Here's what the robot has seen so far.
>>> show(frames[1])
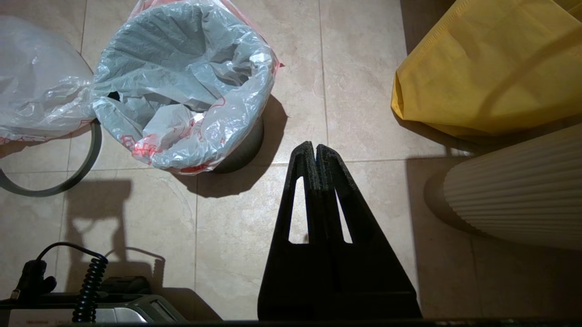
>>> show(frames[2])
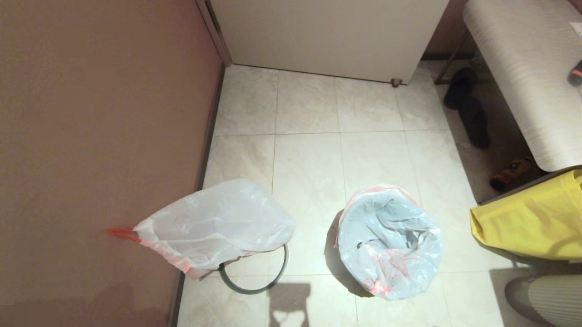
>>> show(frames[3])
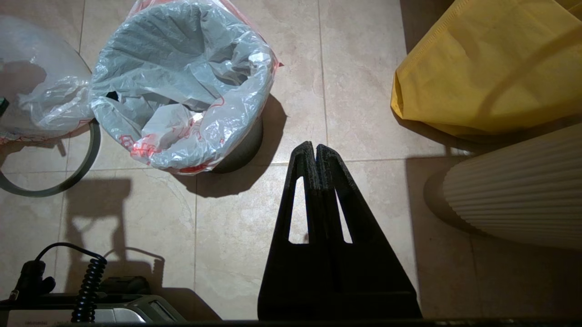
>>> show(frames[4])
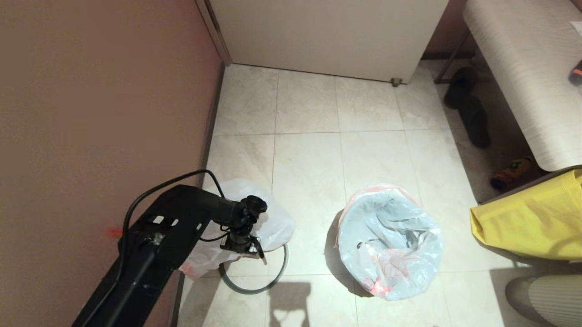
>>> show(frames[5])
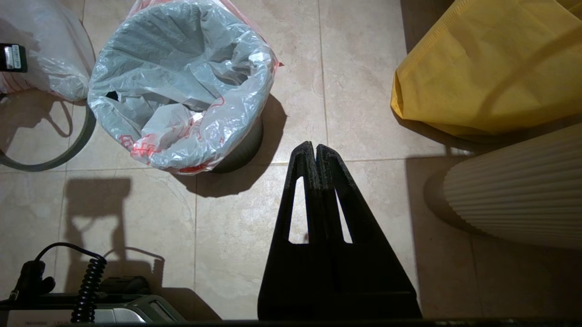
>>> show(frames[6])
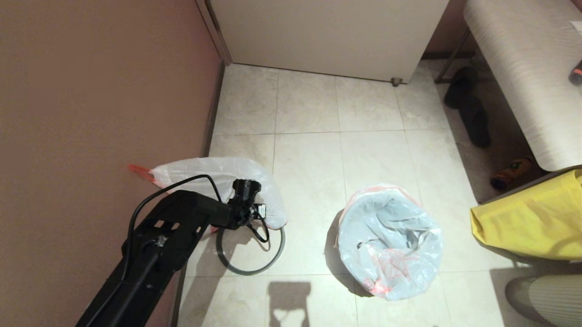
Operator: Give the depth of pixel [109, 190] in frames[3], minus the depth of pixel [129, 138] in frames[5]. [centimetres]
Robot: 25.2
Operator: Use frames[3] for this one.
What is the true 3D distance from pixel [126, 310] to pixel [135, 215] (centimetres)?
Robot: 31.7
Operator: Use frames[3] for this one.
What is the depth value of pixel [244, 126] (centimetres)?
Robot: 41.6
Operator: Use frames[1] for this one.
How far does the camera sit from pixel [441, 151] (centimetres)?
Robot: 67.8
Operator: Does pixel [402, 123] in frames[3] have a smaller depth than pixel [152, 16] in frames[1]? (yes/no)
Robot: no
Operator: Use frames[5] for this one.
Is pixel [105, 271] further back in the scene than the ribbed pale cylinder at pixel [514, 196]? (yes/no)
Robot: yes
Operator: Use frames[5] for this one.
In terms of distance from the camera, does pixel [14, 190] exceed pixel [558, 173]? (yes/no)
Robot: yes
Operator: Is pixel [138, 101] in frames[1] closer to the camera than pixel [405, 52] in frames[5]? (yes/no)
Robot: yes
